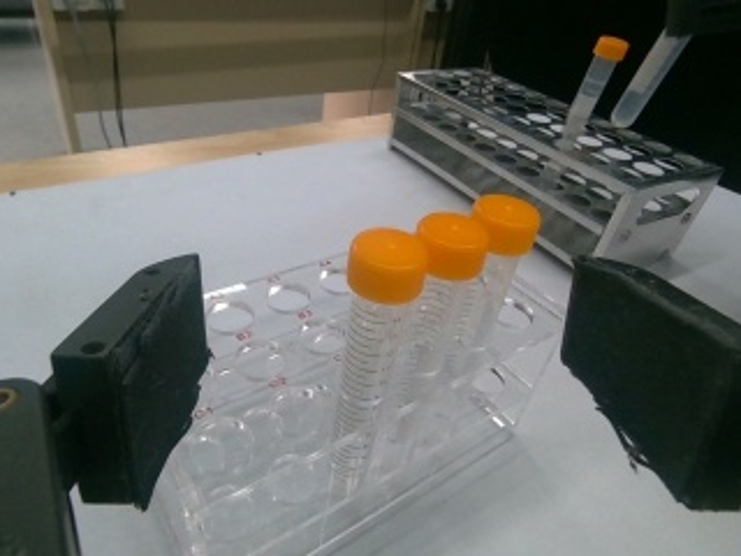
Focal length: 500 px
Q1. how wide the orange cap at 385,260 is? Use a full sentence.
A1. The orange cap at 385,260 measures 20 millimeters across.

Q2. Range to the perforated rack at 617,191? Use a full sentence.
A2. The distance from the camera to the perforated rack at 617,191 is 302 millimeters.

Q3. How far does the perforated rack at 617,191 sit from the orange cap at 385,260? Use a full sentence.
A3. In the real scene, the orange cap at 385,260 and the perforated rack at 617,191 are separated by 241 millimeters, point to point.

